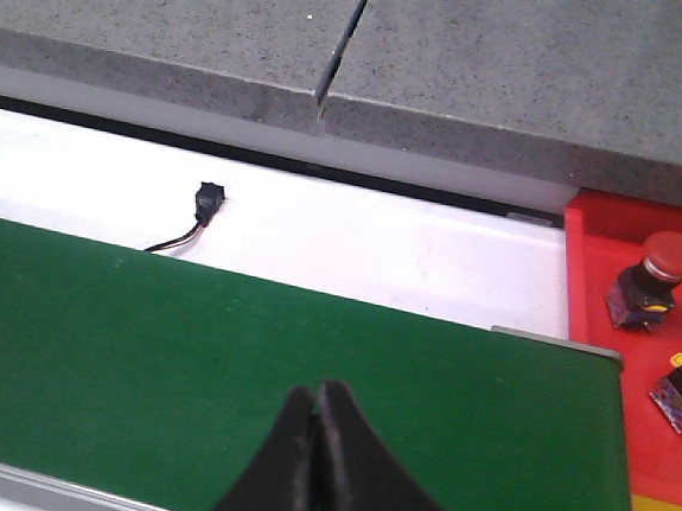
lateral correction for the red button: Right
fingers to the red button forward along the tool axis: 0.276 m
forward TCP travel left to the red tray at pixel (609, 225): 0.374 m
